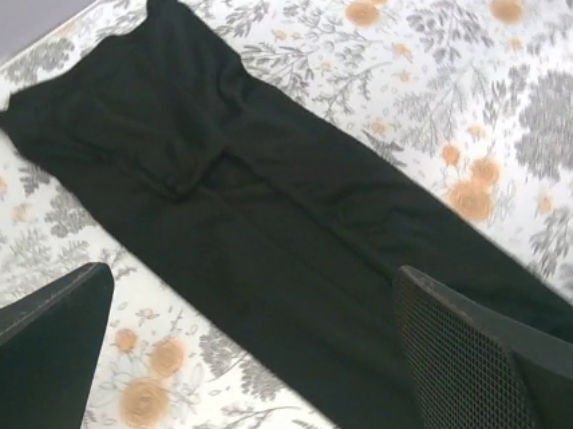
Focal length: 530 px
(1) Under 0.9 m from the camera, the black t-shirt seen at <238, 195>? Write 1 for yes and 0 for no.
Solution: 1
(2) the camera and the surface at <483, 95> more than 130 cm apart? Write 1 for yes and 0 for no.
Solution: 0
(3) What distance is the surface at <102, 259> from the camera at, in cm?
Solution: 47.6
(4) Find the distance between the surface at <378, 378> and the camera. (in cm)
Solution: 45.6
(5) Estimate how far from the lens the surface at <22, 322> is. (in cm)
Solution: 9.5
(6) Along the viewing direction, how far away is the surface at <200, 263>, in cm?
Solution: 48.1
